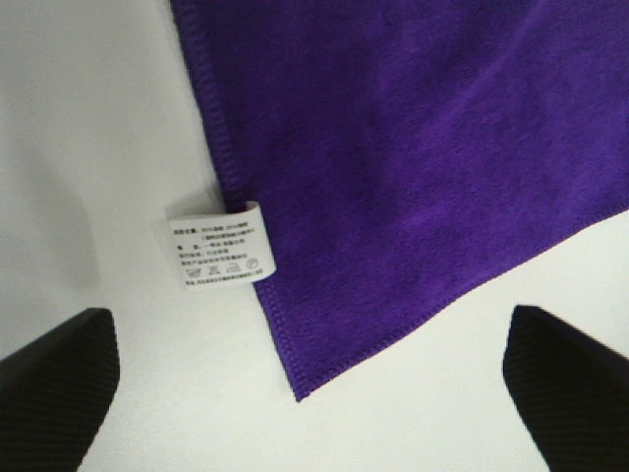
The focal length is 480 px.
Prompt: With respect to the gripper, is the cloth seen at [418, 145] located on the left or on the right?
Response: right

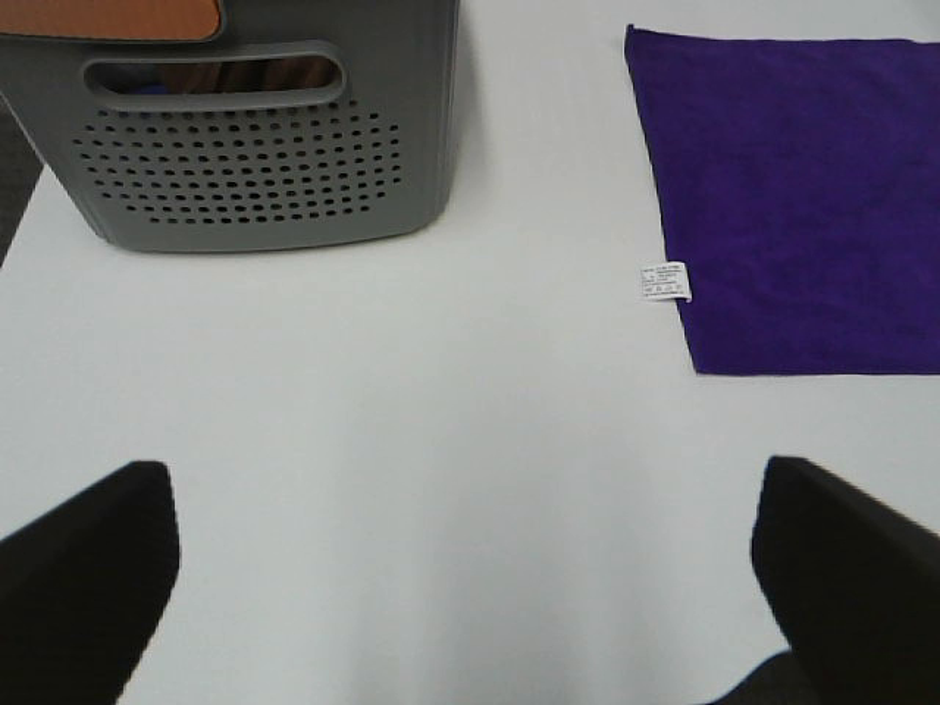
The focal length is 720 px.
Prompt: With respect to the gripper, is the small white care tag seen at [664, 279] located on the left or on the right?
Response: right

